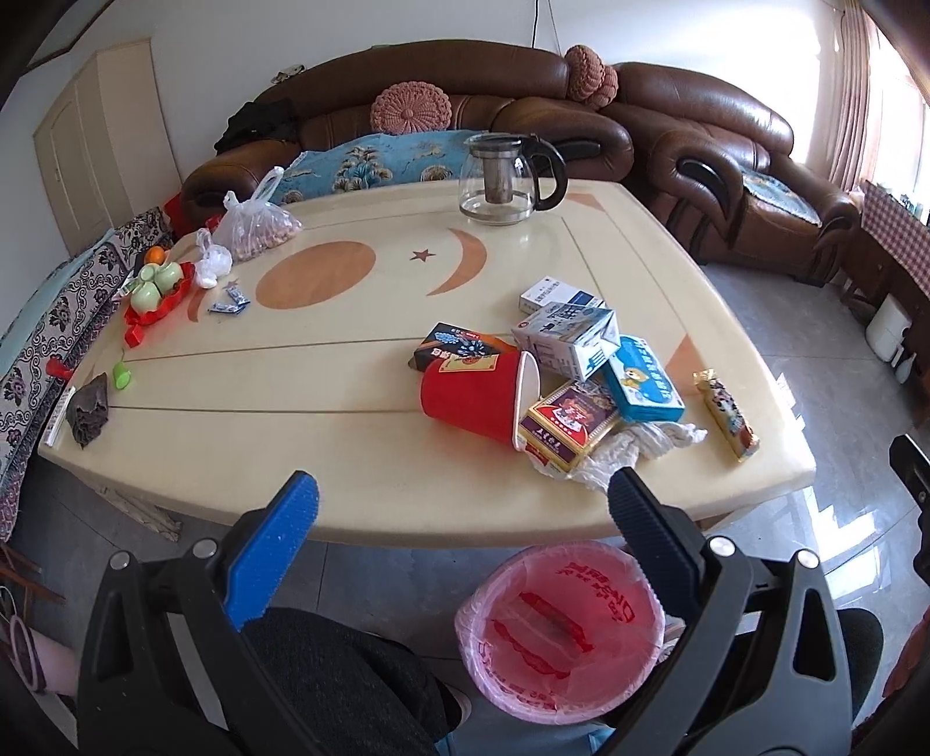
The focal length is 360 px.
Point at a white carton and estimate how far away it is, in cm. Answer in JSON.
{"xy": [567, 337], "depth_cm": 29.1}
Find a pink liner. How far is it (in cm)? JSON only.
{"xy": [558, 628], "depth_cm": 52.4}
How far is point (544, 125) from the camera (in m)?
0.937
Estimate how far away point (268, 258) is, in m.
0.572
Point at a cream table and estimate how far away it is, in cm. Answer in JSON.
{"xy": [325, 371], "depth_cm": 37.1}
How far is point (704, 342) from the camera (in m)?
0.370
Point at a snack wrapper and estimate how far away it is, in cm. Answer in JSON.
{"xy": [726, 414], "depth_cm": 27.6}
